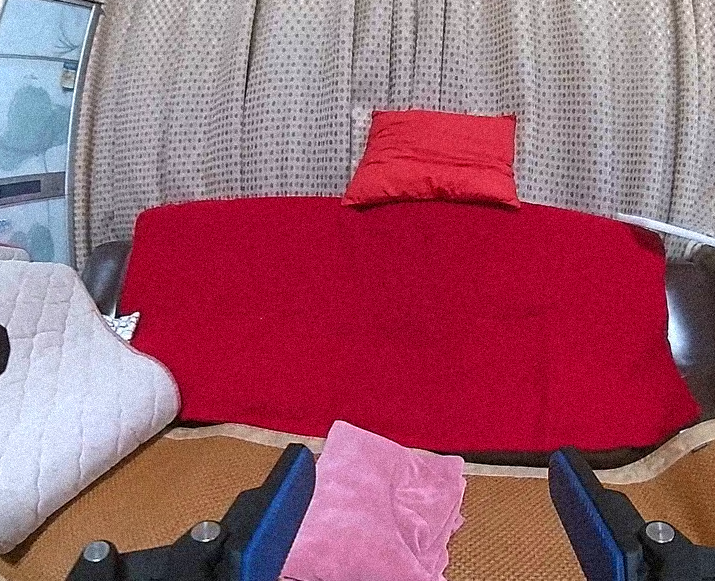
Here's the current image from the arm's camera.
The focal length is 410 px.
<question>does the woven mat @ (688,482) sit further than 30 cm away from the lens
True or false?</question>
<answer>true</answer>
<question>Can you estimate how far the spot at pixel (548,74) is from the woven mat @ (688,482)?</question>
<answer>111.3 cm</answer>
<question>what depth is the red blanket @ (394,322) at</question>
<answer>84.1 cm</answer>
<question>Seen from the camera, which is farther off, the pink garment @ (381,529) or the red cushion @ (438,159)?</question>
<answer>the red cushion</answer>
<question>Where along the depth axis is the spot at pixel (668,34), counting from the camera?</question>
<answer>81.5 cm</answer>
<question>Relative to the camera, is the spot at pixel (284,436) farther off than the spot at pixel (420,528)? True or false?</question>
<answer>true</answer>
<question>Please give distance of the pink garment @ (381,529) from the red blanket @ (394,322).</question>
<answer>47.4 cm</answer>
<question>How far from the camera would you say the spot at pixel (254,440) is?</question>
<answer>73.6 cm</answer>
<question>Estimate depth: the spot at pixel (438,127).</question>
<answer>106.5 cm</answer>
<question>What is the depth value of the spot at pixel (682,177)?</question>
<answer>91.2 cm</answer>
